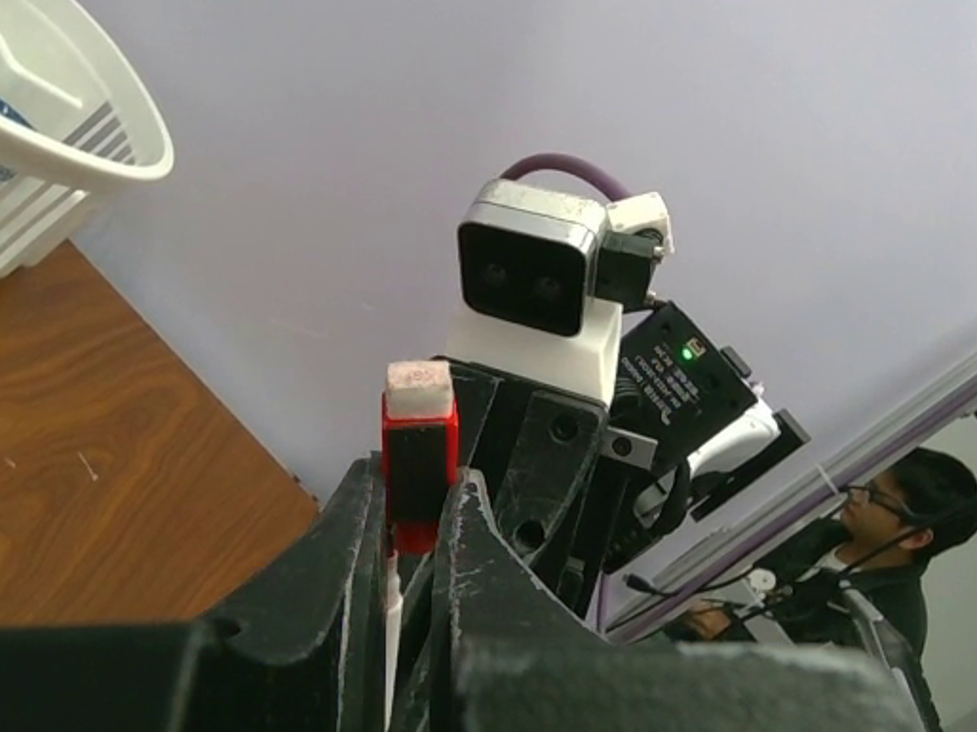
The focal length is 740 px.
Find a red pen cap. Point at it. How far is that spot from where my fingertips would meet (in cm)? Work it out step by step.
Where the fingertips would meet: at (417, 482), depth ≈ 14.8 cm
Red pen cap: at (419, 445), depth ≈ 13.5 cm
Forward = object depth - fingertip depth = 13.5 - 14.8 = -1.3 cm
Right of the fingertips ≈ 0.1 cm
Down from the fingertips ≈ -0.9 cm
Straight-line distance = sqrt(forward^2 + right^2 + down^2) = sqrt((-1.3)^2 + 0.1^2 + (-0.9)^2) = 1.6 cm
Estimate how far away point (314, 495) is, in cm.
85.1
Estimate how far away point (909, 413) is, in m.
0.757
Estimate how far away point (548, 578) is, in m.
0.219
